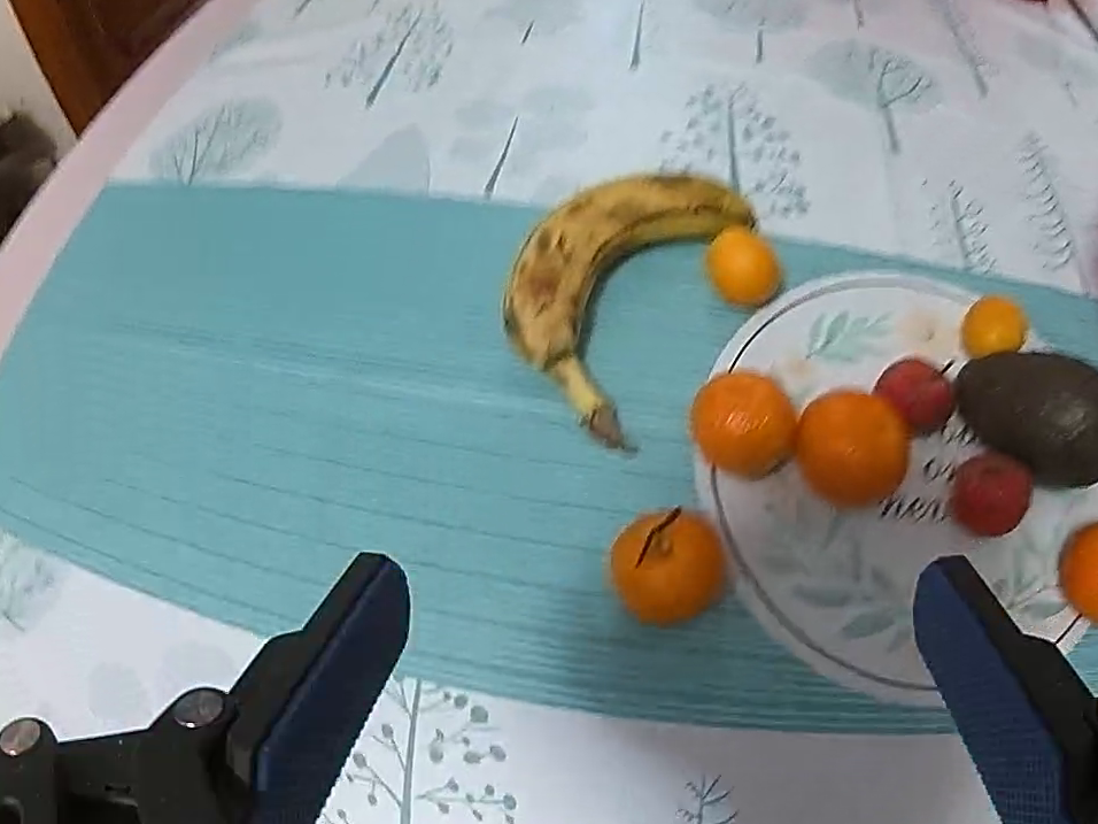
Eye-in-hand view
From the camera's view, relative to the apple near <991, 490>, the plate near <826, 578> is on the left.
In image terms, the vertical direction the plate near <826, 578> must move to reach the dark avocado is up.
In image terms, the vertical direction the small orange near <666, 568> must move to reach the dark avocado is up.
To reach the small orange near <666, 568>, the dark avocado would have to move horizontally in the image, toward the left.
